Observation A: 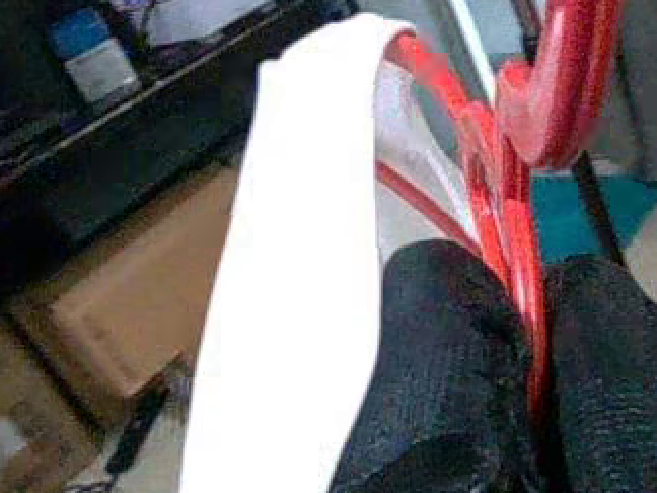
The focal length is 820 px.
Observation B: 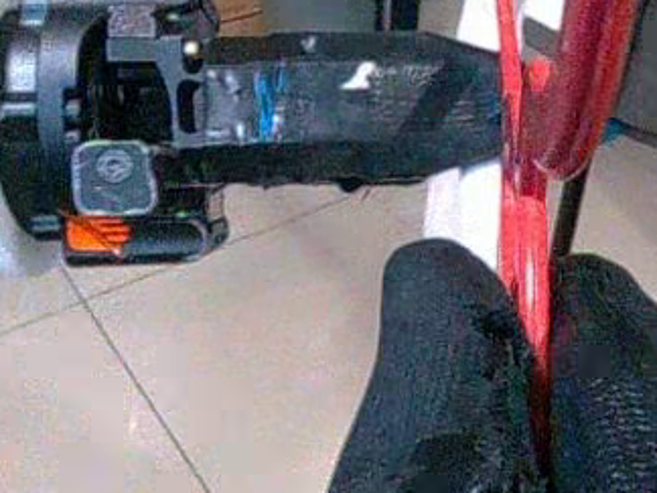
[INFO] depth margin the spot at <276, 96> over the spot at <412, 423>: 3 inches
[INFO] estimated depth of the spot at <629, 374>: 3 inches
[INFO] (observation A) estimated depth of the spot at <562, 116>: 3 inches
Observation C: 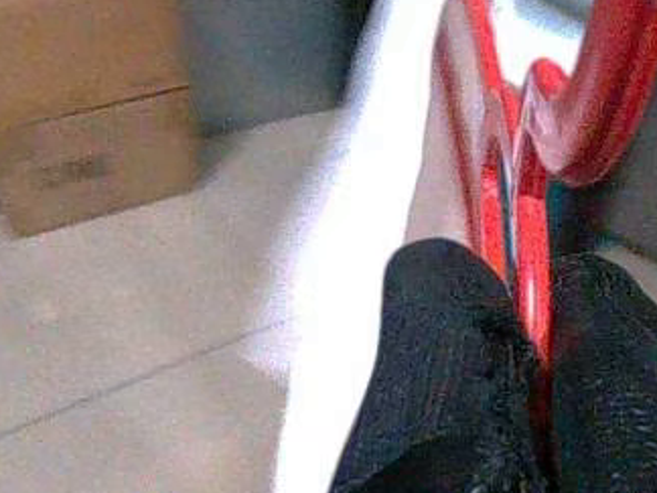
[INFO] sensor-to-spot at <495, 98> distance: 6 inches
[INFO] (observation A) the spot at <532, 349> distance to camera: 3 inches
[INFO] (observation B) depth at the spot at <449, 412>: 3 inches
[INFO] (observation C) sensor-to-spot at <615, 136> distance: 3 inches
